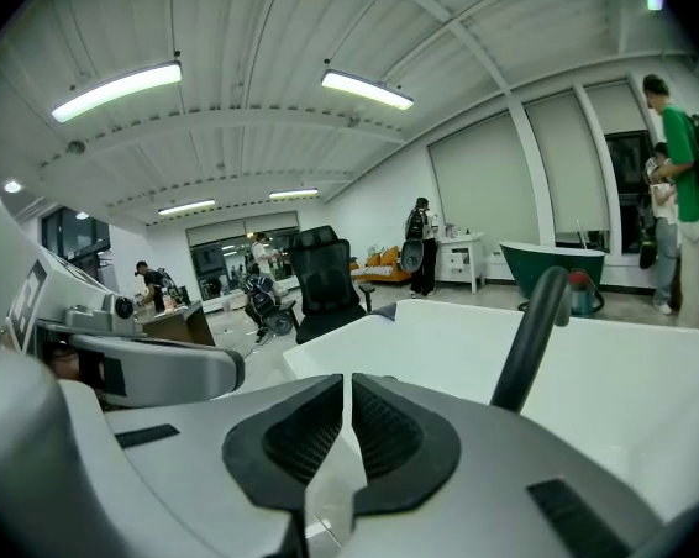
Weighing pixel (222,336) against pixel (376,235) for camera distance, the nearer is pixel (222,336).
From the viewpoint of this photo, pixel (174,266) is 4.04 metres away.
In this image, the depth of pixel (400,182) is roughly 3.63 metres.
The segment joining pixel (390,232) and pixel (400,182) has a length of 1.15 metres.
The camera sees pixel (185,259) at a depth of 4.18 metres.
